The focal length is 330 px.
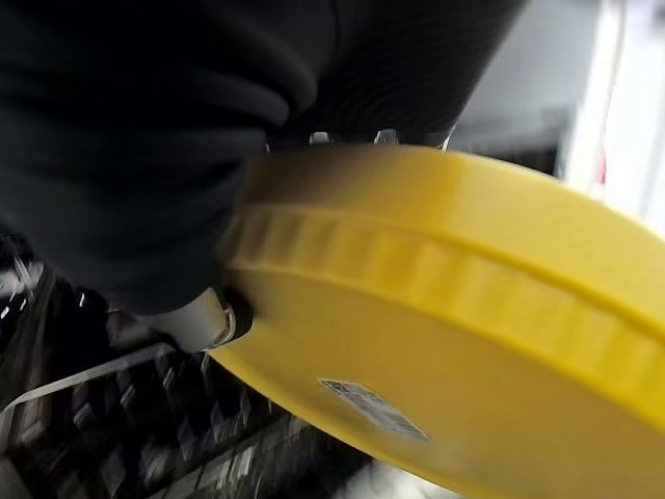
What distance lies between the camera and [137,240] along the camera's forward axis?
0.202ft

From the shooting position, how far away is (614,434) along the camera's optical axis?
0.078 m

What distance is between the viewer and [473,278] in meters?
0.066

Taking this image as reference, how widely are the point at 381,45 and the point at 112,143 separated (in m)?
0.049

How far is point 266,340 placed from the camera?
133 mm

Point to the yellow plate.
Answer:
[448, 333]

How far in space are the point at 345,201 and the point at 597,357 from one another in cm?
5.9

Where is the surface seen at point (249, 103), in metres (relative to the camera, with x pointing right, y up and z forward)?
(-0.011, 0.028, 0.056)

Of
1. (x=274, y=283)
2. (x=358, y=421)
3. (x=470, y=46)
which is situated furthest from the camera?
(x=358, y=421)

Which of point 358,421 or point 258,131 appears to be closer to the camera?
point 258,131

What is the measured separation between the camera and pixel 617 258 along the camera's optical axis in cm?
6.5

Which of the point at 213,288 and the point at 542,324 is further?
the point at 213,288

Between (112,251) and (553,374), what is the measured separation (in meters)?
0.091

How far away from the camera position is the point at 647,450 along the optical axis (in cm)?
7.7

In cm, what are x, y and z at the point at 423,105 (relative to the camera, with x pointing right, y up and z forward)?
(2.5, 3.7, 7.7)

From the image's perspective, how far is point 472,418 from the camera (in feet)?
0.360

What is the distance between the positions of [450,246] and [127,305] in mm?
74

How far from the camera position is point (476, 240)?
65 mm
